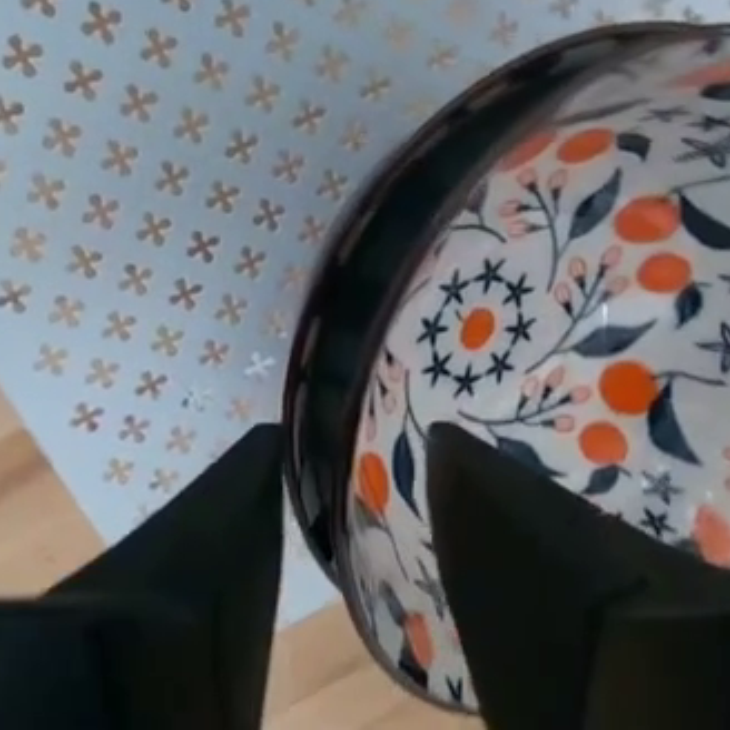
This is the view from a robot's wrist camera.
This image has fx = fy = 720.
You're looking through the wrist camera. How would you move to aim straight at the white floral-patterned mini bowl at pixel x=637, y=310?
A. left 2.7 inches; up 0.2 inches
B. right 2.7 inches; up 0.2 inches
B
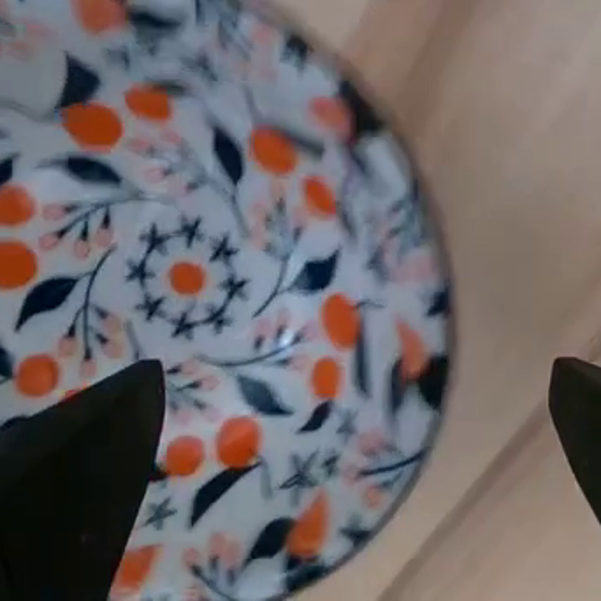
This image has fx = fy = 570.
You're looking through the wrist camera. How would you move to aim straight at the white floral-patterned mini bowl at pixel x=106, y=188?
A. right 2.4 inches; up 1.2 inches
B. right 2.4 inches; down 1.2 inches
C. left 2.4 inches; up 1.2 inches
D. left 2.4 inches; down 1.2 inches
C
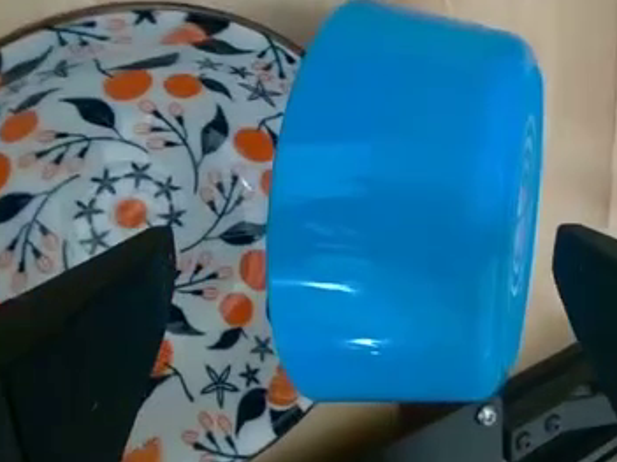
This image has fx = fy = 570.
You're looking through the wrist camera. How would you move to aim straight at the white floral-patterned mini bowl at pixel x=90, y=136?
A. left 2.9 inches; up 0.3 inches
B. right 2.9 inches; up 0.3 inches
A
